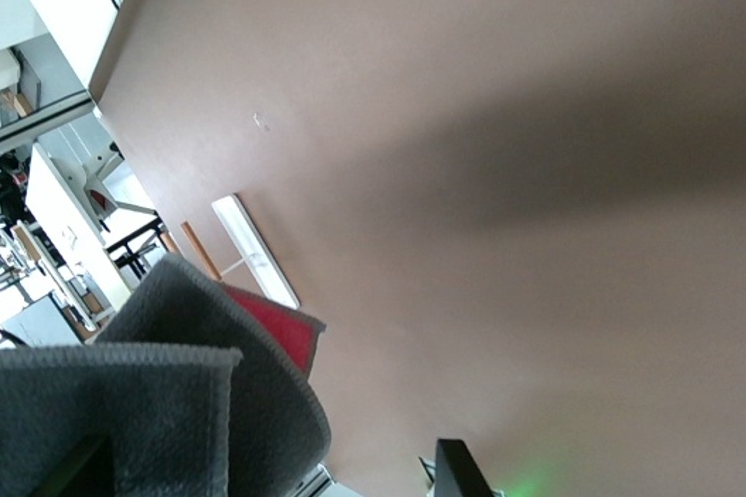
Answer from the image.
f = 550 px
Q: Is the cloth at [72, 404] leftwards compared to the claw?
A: Yes.
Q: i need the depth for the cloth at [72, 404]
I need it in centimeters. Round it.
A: 15 cm.
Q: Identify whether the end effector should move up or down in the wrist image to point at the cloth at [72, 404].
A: Up.
